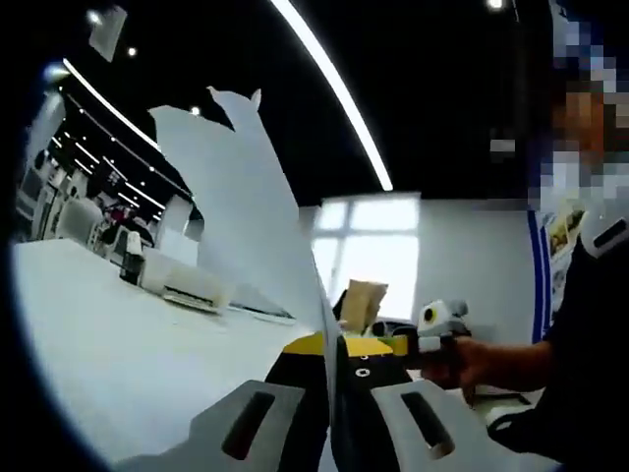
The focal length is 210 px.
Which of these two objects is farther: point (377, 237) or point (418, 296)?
point (377, 237)

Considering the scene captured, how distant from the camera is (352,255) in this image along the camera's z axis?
2.975 meters

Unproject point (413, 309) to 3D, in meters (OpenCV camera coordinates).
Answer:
(0.967, 0.868, 2.250)

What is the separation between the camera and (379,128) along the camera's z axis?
2299 mm

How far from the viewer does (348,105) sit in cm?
162.9

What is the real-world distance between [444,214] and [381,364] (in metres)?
2.918

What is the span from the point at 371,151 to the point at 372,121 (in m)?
0.480

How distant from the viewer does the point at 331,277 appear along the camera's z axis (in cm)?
297.0

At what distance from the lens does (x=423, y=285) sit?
2314 mm

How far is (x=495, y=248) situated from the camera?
1996mm

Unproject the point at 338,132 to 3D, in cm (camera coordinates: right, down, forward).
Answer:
(8.0, -139.8, 253.1)

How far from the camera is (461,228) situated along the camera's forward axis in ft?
7.688

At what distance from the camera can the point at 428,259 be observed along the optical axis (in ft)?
7.943

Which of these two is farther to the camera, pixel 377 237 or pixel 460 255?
pixel 377 237

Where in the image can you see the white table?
[108,344]

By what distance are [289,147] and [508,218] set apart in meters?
3.352

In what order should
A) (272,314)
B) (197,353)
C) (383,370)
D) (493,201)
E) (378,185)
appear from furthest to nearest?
1. (378,185)
2. (493,201)
3. (272,314)
4. (197,353)
5. (383,370)

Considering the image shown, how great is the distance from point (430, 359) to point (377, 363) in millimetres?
247
